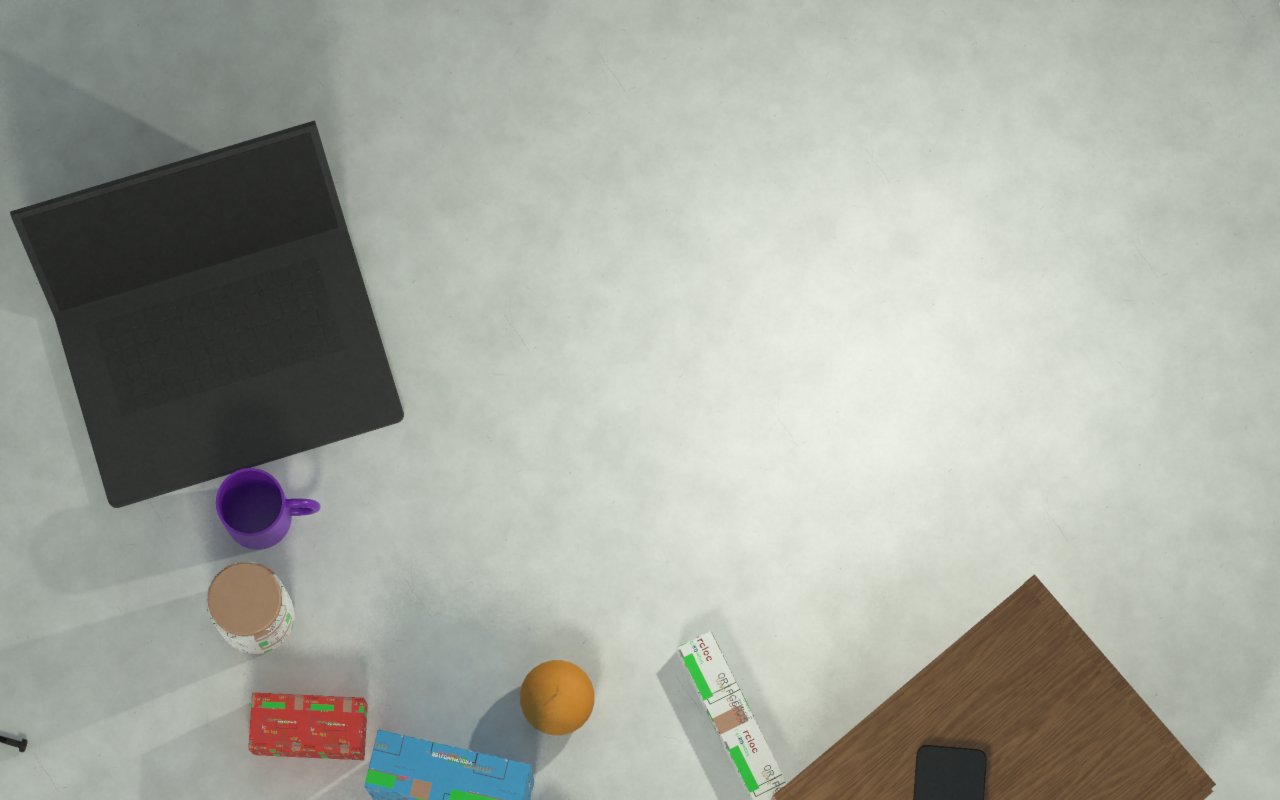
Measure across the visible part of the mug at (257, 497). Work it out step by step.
Physical size ≈ 8.9 cm
Edge pixels: (237, 471), (286, 533)
Size in the image = √((286 − 237)² + (533 − 471)²) = 79 px
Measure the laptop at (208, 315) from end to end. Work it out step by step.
Physical size ≈ 34.8 cm
Edge pixels: (67, 358), (359, 270)
Size in the image = √((359 − 67)² + (358 − 270)²) = 305 px
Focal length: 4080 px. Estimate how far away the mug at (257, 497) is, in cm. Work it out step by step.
Depth = focal length × physical size ÷ size in the image = 4080 × 8.9 ÷ 79 = 459.6 cm
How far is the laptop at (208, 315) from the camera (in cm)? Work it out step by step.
Depth = focal length × physical size ÷ size in the image = 4080 × 34.8 ÷ 305 = 465.5 cm
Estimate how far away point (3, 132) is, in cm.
472.8
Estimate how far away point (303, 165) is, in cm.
456.8
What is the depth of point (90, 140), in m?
4.727
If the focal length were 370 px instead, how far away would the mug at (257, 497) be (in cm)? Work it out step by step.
Depth = focal length × physical size ÷ size in the image = 370 × 8.9 ÷ 79 = 41.7 cm
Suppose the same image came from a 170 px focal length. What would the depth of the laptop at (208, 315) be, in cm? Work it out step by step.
Depth = focal length × physical size ÷ size in the image = 170 × 34.8 ÷ 305 = 19.4 cm
